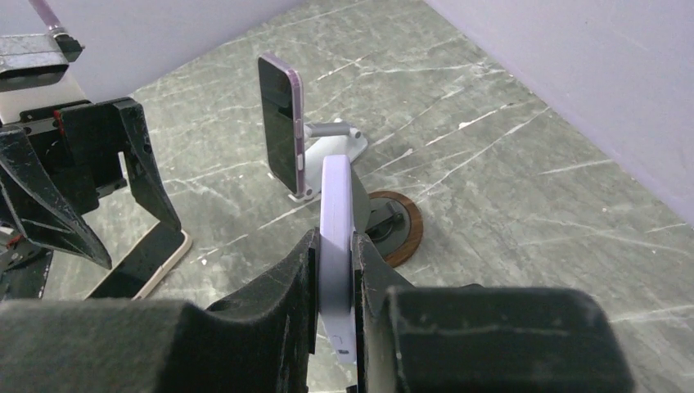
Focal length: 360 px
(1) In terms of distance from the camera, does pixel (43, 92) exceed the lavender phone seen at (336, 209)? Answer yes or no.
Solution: yes
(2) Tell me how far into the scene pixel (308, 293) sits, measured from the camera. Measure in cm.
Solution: Pixel (308, 293) sits about 9.7 centimeters away.
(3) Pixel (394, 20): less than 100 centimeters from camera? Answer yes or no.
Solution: yes
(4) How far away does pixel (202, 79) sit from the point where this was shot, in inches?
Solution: 27.3 inches from the camera.
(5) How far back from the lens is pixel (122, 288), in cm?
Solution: I'd say 43.7 centimeters.
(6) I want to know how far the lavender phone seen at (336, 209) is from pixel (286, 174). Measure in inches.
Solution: I'd say 11.3 inches.
